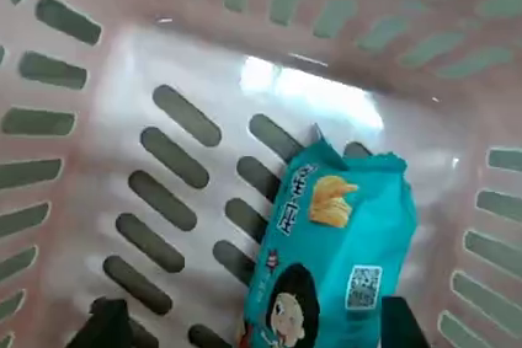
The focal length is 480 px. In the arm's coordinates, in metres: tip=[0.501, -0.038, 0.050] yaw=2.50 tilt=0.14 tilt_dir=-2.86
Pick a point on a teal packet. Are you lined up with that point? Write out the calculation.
Teal packet: pixel (334, 250)
Going straight down, the gripper lands at: (257, 285)
Offset right in the image ≈ 0.024 m
Offset up in the image ≈ 0.020 m
Image right, in the arm's axes = (cos(yaw), sin(yaw)) = (cos(2.50), sin(2.50)) = (-0.801, 0.598)
Image up, in the arm's axes = (-sin(yaw), cos(yaw)) = (-0.598, -0.801)
Move = offset right * image right + offset up * image up = 0.024 * (-0.801, 0.598) + 0.020 * (-0.598, -0.801) = (-0.031, -0.002) m
Target = tip + move = (0.501, -0.038) + (-0.031, -0.002) = (0.470, -0.040) m
Length of the move = sqrt((-0.031)^2 + (-0.002)^2) = 0.031 m
Lined up (within 0.02 m)? 0.031 >= 0.02, so no
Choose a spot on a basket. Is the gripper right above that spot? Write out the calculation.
Basket: pixel (131, 22)
Going straight down, the gripper lands at: (257, 285)
Offset right in the image ≈ -0.048 m
Offset up in the image ≈ 0.100 m
Image right, in the arm's axes = (cos(yaw), sin(yaw)) = (cos(2.50), sin(2.50)) = (-0.801, 0.598)
Image up, in the arm's axes = (-sin(yaw), cos(yaw)) = (-0.598, -0.801)
Move = offset right * image right + offset up * image up = -0.048 * (-0.801, 0.598) + 0.100 * (-0.598, -0.801) = (-0.021, -0.109) m
Target = tip + move = (0.501, -0.038) + (-0.021, -0.109) = (0.480, -0.147) m
Length of the move = sqrt((-0.021)^2 + (-0.109)^2) = 0.111 m
Lined up (within 0.02 m)? 0.111 >= 0.02, so no
